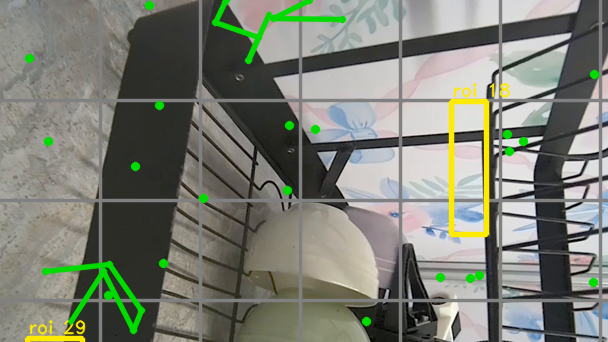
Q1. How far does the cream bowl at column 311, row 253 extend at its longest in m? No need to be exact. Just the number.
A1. 0.10

